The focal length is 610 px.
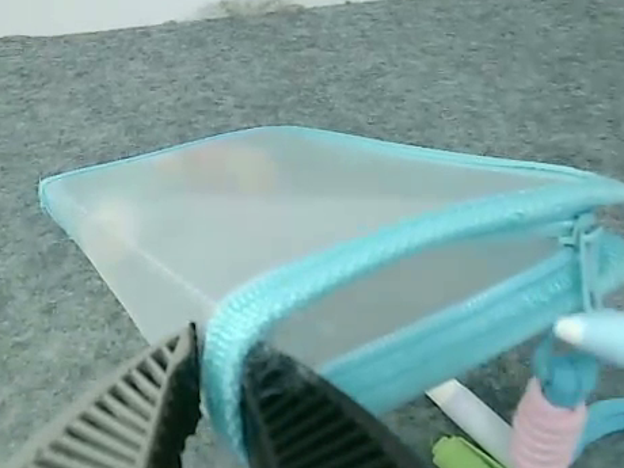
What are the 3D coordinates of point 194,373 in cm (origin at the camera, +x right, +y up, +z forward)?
(-2.2, -2.7, 11.5)

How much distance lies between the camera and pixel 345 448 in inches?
3.61

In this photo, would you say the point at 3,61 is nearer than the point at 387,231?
No

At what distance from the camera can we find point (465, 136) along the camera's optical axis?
0.374 meters

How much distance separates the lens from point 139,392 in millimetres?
103

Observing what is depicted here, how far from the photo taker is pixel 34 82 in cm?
41.2

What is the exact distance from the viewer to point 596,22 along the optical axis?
0.472 meters

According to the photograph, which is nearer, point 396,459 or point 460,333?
point 396,459

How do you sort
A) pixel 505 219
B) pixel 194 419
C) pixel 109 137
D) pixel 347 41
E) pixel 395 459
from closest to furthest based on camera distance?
pixel 395 459 < pixel 194 419 < pixel 505 219 < pixel 109 137 < pixel 347 41

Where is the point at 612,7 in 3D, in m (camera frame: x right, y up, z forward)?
(0.227, 0.172, 0.486)

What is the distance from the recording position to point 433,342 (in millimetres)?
134

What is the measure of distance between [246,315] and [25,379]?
179 millimetres

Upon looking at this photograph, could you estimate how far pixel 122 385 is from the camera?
0.102 meters

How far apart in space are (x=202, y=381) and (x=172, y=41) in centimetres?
39.0

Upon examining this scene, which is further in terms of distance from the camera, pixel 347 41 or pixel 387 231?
pixel 347 41

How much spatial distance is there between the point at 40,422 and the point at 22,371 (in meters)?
0.028

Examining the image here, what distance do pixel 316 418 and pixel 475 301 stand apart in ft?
0.180

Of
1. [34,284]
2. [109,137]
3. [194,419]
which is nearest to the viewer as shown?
[194,419]

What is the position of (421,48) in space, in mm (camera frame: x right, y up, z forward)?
(78, 133, 449)

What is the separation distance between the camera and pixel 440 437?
9.08 inches

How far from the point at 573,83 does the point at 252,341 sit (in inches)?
14.61

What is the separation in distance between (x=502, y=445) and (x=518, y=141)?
0.207m

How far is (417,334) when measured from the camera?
132 millimetres
